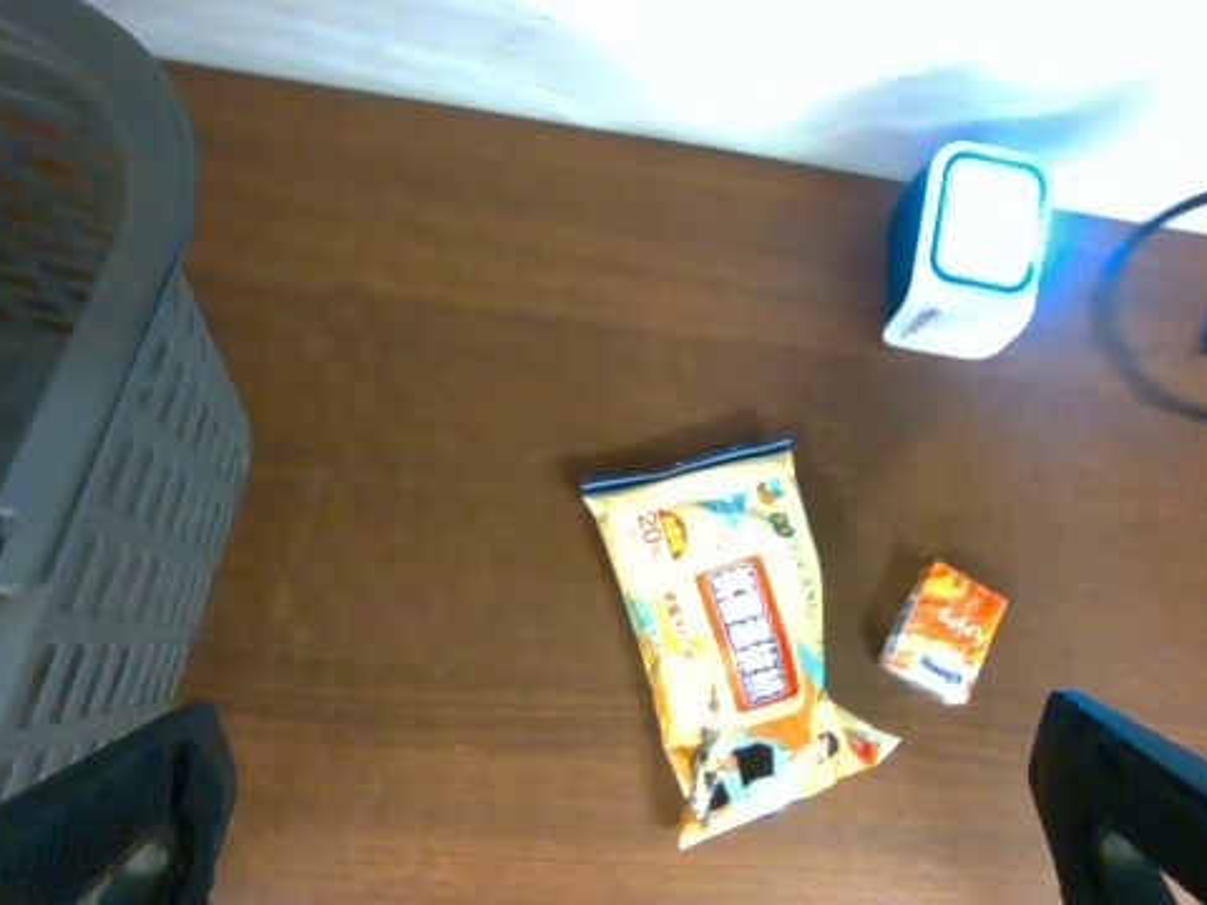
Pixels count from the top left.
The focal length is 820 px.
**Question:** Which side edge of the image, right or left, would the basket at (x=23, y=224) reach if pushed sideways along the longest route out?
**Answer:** right

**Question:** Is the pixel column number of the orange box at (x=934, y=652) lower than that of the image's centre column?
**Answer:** no

